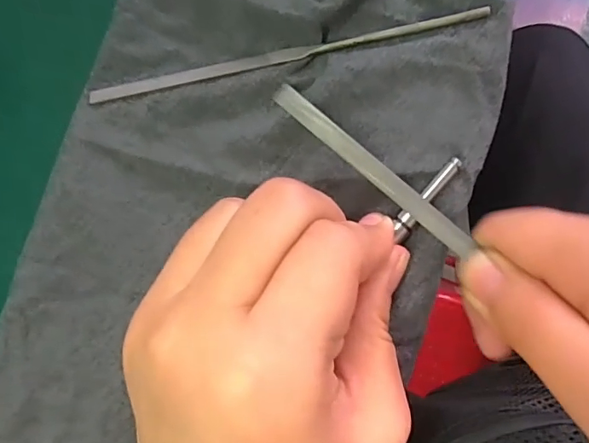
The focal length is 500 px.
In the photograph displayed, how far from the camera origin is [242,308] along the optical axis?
0.11 meters

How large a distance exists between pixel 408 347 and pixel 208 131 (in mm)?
100

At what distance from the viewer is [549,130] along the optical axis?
0.38 metres

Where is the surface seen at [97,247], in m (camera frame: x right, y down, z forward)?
(-0.068, 0.009, 0.181)

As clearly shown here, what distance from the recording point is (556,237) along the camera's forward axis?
13.0 cm

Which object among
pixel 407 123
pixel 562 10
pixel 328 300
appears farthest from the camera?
pixel 562 10

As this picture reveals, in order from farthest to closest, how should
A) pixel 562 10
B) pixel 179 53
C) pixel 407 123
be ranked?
1. pixel 562 10
2. pixel 179 53
3. pixel 407 123

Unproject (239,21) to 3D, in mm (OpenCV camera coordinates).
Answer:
(-18, -68, 172)

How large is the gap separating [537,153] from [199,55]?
0.31 meters

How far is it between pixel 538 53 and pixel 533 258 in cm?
33.6

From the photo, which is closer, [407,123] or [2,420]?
[407,123]

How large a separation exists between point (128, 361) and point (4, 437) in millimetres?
91

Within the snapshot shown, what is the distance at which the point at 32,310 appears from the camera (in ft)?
0.61

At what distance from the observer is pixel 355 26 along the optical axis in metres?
0.17

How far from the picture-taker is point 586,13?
584mm

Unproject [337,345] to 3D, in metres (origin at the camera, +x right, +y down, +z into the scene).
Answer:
(0.010, 0.029, 0.116)

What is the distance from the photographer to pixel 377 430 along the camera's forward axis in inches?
5.25

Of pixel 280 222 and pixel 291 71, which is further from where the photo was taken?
pixel 291 71

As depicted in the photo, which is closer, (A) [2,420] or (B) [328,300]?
(B) [328,300]

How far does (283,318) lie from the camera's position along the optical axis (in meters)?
0.11

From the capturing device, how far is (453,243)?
0.15 metres

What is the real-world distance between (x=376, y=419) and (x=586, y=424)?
0.05 m

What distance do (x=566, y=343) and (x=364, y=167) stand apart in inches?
3.00
